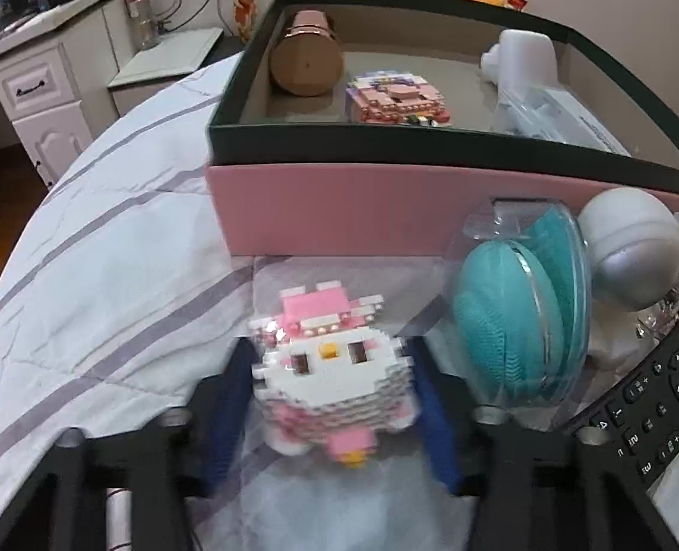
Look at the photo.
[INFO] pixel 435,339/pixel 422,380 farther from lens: Pixel 435,339
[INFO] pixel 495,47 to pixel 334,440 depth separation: 12.2 cm
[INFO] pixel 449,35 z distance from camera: 26.2 cm
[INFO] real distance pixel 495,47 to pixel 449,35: 6.8 cm
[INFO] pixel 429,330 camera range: 12.7 cm
